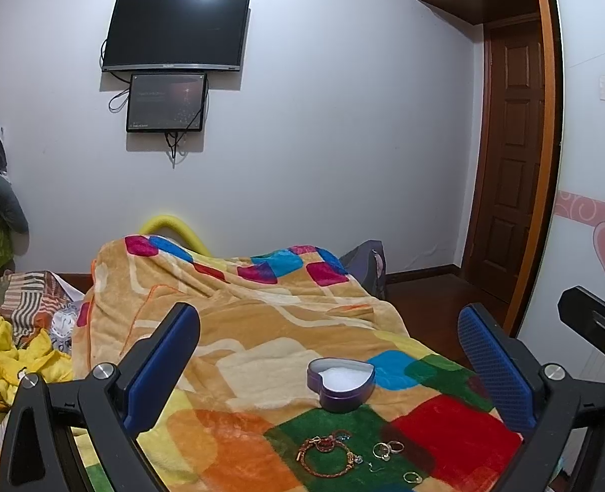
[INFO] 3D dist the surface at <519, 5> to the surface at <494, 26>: 37 cm
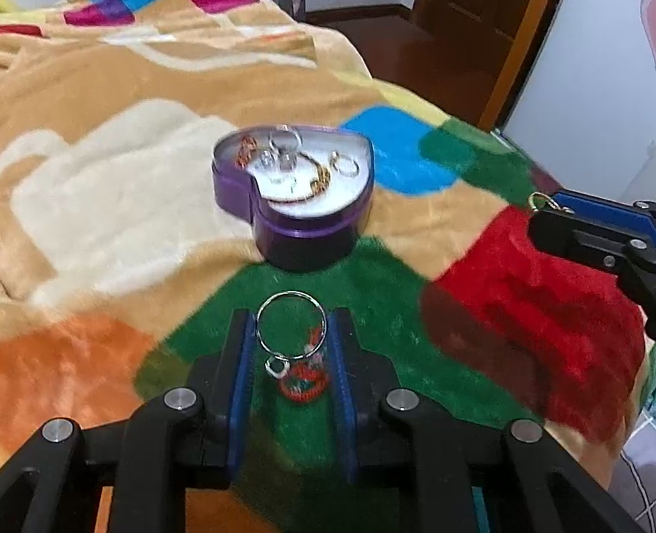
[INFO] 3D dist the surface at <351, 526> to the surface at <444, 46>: 215 cm
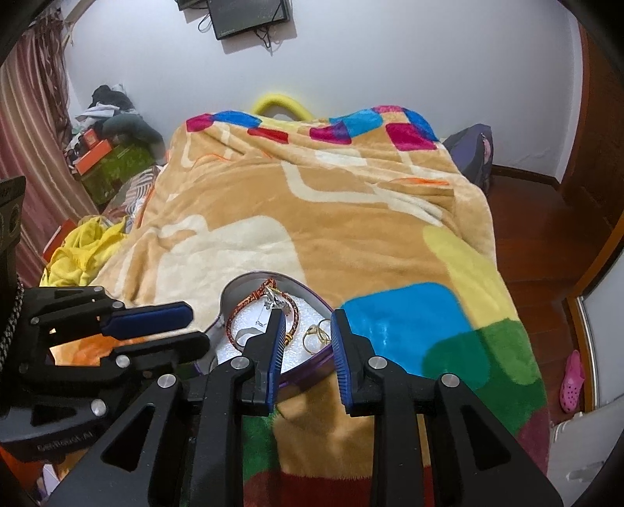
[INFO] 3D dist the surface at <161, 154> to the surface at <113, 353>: 189 cm
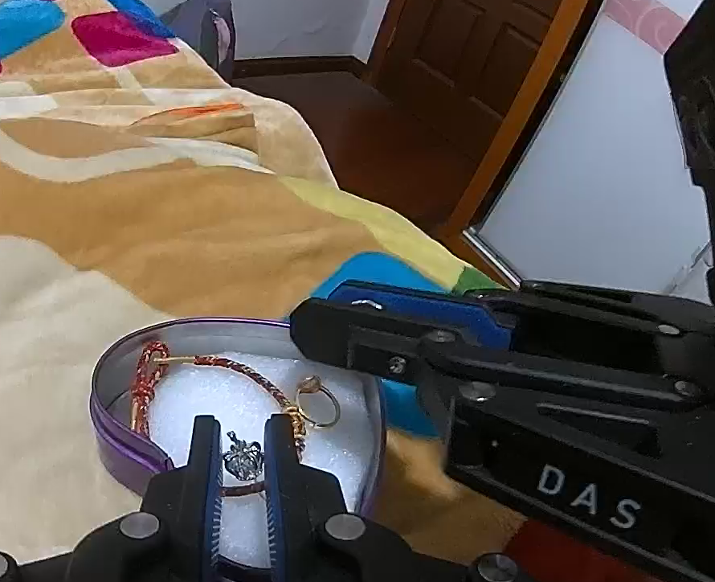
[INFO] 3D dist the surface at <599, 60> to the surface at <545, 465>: 110 cm
